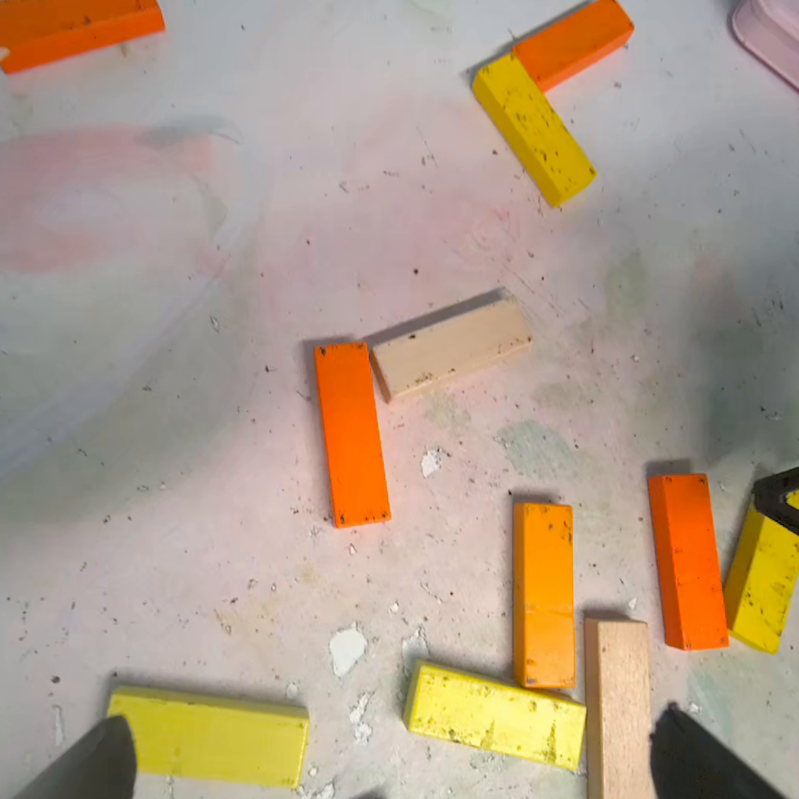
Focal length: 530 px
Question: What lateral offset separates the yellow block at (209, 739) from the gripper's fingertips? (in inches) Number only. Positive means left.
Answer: +3.3

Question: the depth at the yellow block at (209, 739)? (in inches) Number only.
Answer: 9.3

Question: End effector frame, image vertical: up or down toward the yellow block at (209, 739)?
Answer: down

